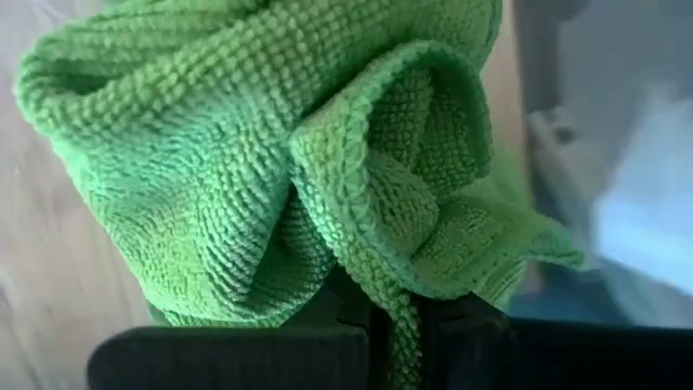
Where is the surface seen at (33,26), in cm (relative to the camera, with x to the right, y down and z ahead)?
(-15.4, -8.4, 17.0)

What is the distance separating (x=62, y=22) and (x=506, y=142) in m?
0.237

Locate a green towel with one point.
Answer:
(292, 163)

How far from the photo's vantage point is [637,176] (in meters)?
0.207

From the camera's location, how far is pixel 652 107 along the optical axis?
19.7cm

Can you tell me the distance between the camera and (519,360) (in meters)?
0.037

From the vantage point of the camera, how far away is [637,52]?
19.0cm

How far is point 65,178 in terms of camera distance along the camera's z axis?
7.30 inches

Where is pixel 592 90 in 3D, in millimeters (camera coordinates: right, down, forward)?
(136, -60, 193)

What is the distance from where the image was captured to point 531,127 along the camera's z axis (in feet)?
0.642

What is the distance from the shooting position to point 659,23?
0.188 m

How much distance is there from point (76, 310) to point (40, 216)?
2.28 inches

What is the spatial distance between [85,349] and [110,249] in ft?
0.221

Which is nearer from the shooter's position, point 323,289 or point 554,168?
point 323,289

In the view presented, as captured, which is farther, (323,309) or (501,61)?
(501,61)

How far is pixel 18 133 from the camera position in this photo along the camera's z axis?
0.180 m

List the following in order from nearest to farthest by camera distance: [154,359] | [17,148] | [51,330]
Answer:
[154,359]
[17,148]
[51,330]

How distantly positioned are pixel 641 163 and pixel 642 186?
0.015m
